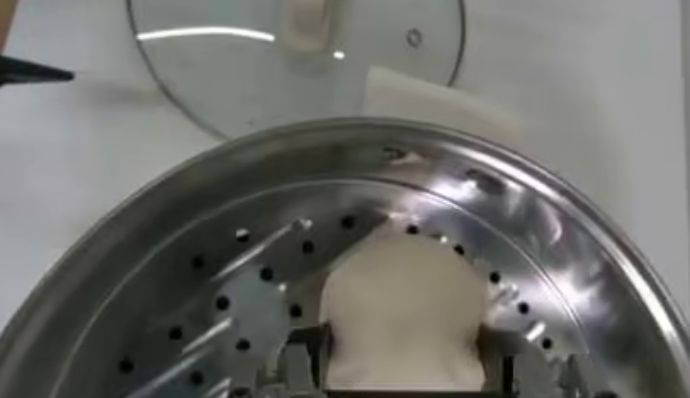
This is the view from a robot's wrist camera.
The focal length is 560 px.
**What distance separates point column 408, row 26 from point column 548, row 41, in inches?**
5.4 inches

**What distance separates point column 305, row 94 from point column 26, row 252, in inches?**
9.1 inches

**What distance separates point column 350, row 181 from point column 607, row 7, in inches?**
16.0 inches

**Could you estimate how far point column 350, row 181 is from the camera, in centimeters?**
27.5 centimeters

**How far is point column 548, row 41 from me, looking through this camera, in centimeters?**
51.2 centimeters

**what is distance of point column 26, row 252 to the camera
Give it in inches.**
15.6 inches

